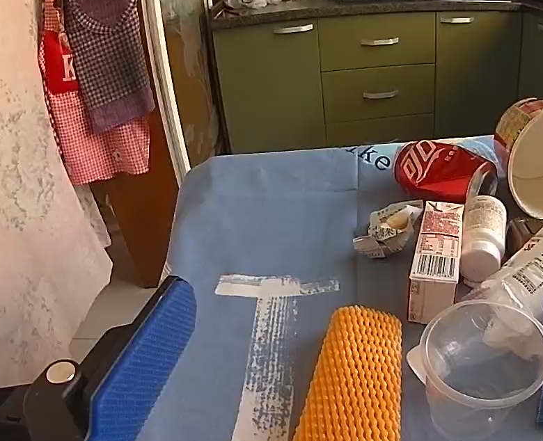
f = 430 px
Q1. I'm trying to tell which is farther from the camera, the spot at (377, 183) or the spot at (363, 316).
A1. My answer is the spot at (377, 183).

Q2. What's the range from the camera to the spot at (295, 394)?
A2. The spot at (295, 394) sits about 304 mm away.

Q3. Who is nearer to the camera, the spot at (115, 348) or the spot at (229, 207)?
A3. The spot at (115, 348).

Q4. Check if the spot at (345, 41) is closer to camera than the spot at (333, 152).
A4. no

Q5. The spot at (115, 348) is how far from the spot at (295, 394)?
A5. 242 mm

